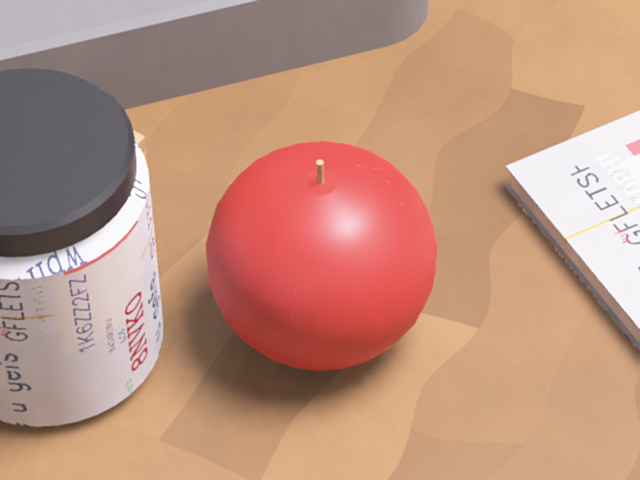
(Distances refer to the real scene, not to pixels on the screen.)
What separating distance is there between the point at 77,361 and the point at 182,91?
0.173 meters

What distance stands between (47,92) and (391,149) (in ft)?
0.576

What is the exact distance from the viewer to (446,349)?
2.729 ft

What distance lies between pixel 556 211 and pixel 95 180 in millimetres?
199

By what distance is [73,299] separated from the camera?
757mm

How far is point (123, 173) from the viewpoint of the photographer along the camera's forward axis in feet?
2.455

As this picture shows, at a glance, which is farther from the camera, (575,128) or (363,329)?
(575,128)

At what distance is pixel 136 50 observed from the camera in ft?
2.931

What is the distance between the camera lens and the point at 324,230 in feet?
2.539

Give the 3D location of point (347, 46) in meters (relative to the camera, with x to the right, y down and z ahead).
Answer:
(0.011, -0.079, 0.930)

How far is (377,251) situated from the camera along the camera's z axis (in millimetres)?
777

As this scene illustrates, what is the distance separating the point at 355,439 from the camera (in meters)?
0.805

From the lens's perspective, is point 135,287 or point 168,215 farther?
point 168,215

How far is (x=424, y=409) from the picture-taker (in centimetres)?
81.4

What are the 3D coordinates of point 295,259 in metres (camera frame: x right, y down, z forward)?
(-0.008, 0.007, 0.773)

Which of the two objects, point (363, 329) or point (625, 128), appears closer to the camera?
point (363, 329)

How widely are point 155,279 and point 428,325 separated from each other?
0.106 meters

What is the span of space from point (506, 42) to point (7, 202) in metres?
0.276

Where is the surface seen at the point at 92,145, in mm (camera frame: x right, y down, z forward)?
(-75, -31, 755)

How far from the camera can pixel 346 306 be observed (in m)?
0.776

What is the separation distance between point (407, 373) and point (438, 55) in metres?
0.166
